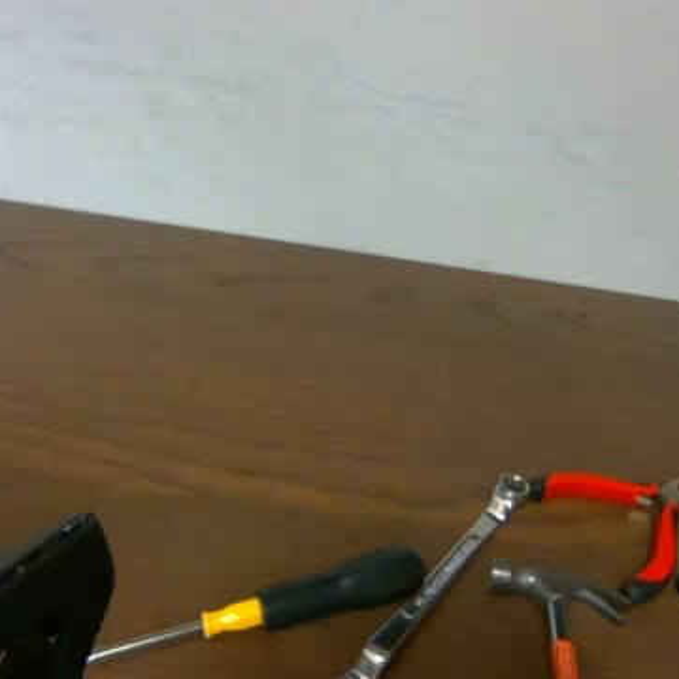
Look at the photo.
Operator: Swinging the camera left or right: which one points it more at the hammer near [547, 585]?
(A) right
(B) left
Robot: A
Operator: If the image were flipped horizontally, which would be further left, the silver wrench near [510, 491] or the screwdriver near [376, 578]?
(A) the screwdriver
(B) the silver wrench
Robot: B
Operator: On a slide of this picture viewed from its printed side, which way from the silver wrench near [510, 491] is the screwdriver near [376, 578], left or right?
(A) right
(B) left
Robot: B
